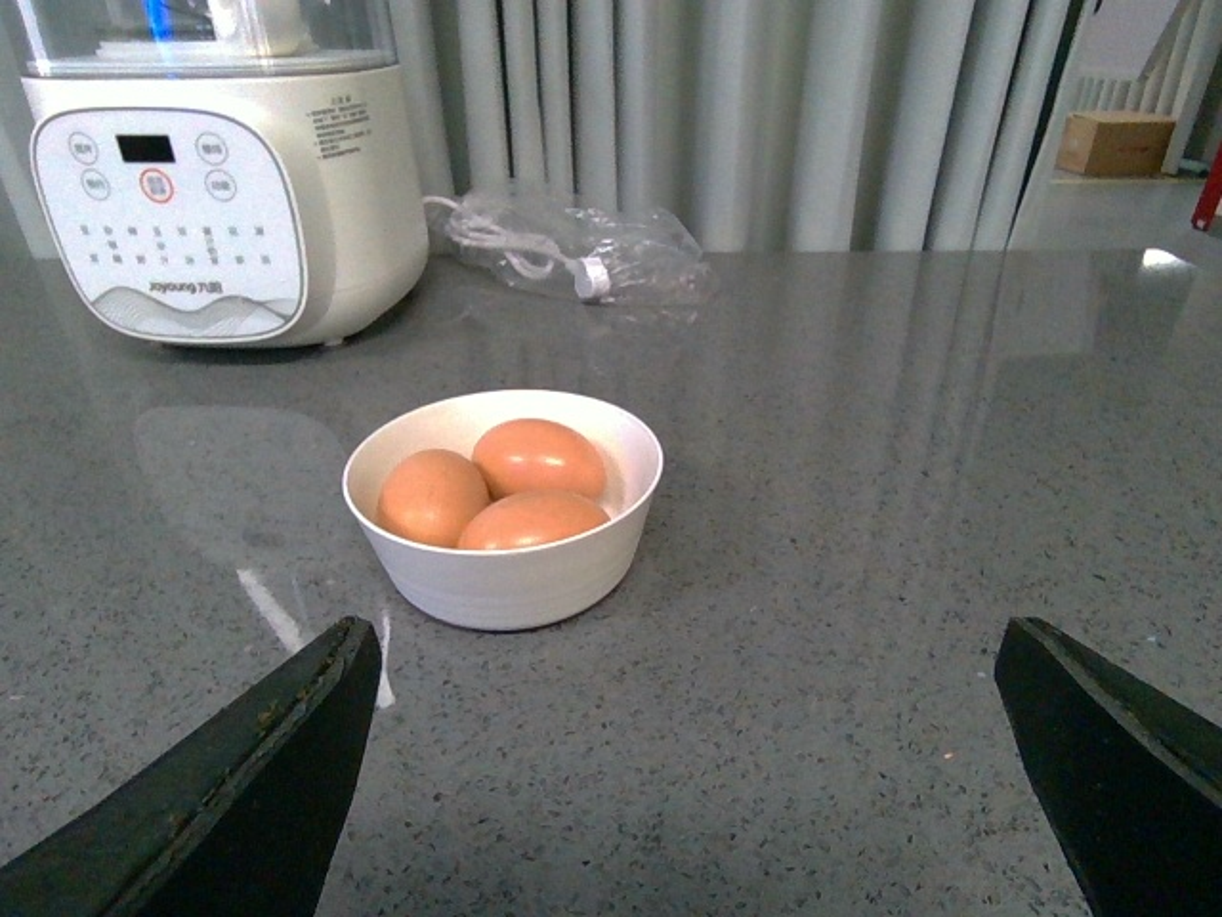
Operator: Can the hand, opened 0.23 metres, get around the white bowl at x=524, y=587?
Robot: Yes.
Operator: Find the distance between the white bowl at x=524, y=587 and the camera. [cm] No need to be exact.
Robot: About 25 centimetres from the camera.
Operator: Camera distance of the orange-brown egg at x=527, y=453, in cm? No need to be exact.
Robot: About 30 centimetres.
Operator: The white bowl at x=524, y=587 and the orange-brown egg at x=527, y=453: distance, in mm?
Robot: I'd say 71 millimetres.
